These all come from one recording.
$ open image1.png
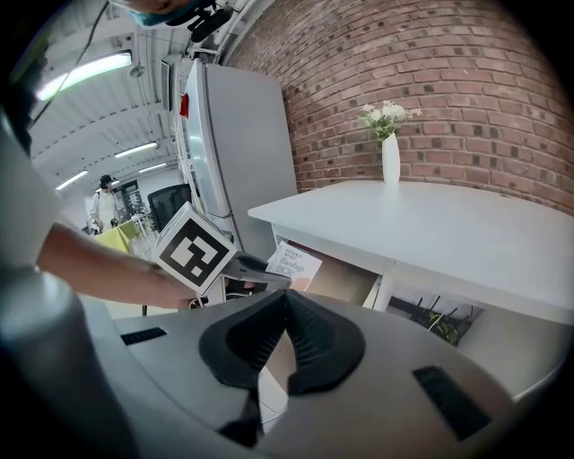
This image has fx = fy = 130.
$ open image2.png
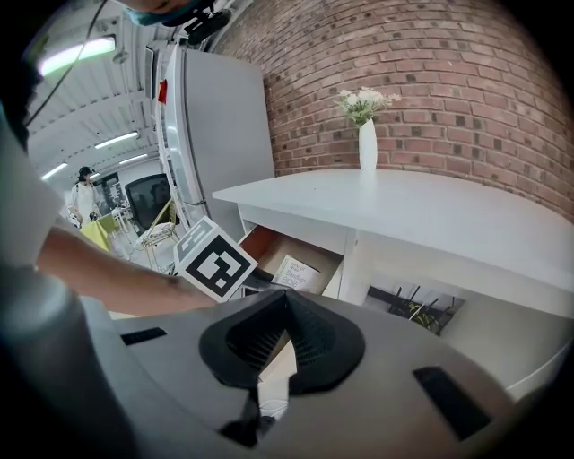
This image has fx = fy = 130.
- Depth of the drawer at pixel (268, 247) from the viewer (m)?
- roughly 0.467 meters
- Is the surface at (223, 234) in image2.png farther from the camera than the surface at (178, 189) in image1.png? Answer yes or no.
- no
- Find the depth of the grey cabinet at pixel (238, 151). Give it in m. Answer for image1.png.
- roughly 0.613 meters
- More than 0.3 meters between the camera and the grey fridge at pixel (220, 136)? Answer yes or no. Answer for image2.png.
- yes
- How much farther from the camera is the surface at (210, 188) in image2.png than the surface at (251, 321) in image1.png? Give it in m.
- 0.540 meters
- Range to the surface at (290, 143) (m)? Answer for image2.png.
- roughly 0.790 meters
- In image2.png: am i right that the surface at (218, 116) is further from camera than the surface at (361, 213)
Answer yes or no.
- yes
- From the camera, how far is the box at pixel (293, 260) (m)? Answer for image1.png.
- roughly 0.229 meters
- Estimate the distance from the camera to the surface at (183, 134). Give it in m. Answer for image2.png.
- roughly 0.439 meters
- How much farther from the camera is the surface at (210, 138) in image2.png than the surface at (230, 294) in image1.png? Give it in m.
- 0.373 meters
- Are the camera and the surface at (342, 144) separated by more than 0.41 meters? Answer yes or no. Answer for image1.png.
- yes
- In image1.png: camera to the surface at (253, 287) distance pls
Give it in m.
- roughly 0.177 meters
